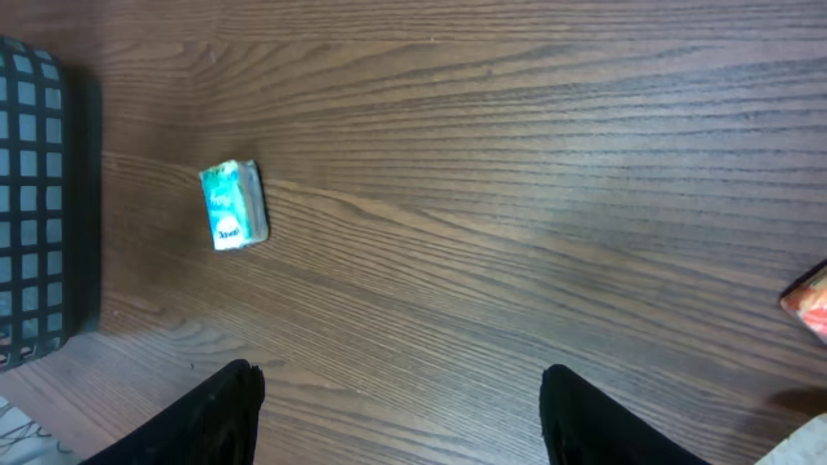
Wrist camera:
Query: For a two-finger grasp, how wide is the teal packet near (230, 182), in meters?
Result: 0.052 m
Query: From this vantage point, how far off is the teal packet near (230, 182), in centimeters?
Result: 36.2 cm
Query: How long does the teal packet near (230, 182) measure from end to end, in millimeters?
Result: 74 mm
